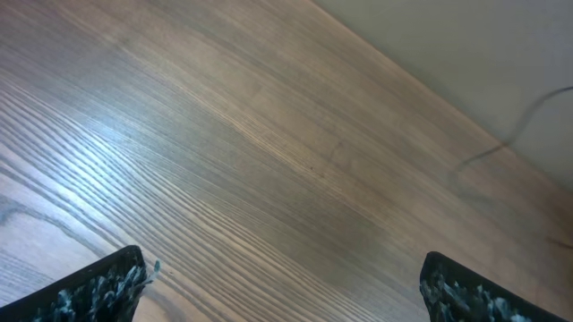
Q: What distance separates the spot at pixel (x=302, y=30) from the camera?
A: 0.591 m
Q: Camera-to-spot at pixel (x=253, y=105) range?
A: 0.475 m
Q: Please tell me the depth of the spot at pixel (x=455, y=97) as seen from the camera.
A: 0.679 m
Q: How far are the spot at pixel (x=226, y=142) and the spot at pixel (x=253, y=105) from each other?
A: 0.084 m
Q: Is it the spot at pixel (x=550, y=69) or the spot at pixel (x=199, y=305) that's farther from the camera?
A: the spot at pixel (x=550, y=69)
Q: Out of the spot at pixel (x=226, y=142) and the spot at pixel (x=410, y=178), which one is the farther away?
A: the spot at pixel (x=410, y=178)
